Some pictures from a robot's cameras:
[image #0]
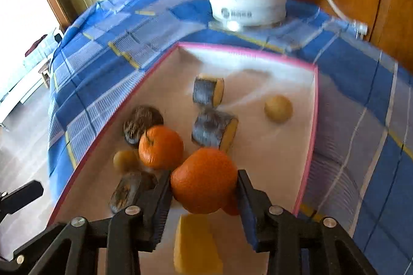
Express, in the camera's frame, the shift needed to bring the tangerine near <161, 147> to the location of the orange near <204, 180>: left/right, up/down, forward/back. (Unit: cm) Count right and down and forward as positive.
[+3.4, +1.1, -5.2]

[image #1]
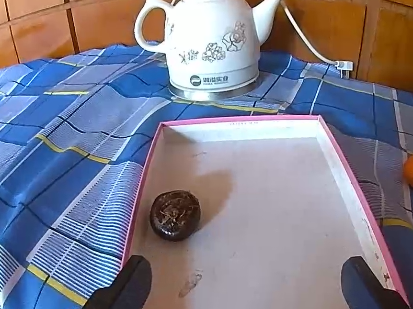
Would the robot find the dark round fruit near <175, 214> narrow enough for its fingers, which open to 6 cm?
Yes.

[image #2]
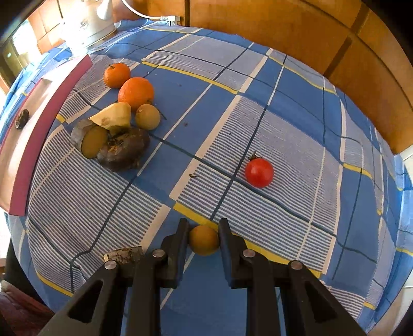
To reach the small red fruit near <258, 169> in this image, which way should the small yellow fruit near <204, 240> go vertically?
up

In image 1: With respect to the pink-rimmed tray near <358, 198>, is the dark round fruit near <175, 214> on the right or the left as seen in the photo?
left

